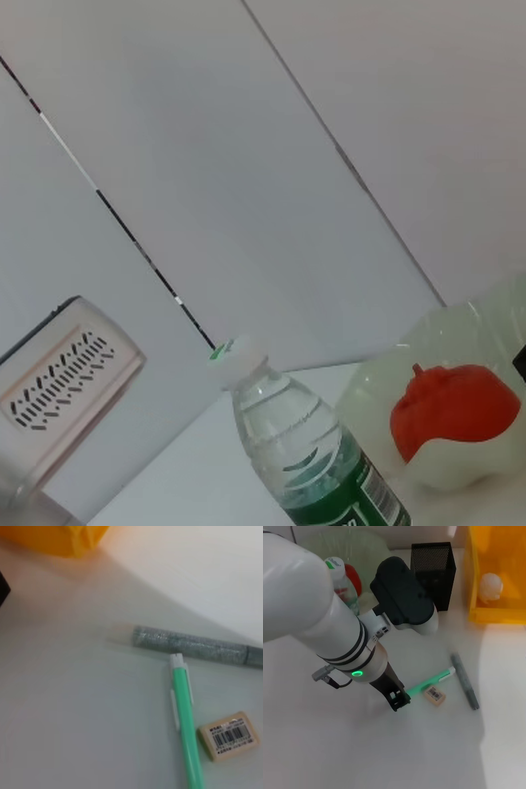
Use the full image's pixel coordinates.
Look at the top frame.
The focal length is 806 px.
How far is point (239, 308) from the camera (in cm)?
94.6
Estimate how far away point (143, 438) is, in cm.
99.8
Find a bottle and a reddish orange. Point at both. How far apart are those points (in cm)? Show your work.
Bottle: pixel (321, 488), depth ≈ 45.5 cm
Reddish orange: pixel (454, 407), depth ≈ 52.3 cm
Gap in the image plane ≈ 10.1 cm
Depth gap = 52.3 − 45.5 = 6.8 cm
Total distance = √(gap in the image plane² + depth gap²) = √(10.1² + 6.8²) = 12.2 cm
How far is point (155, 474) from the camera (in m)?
0.937
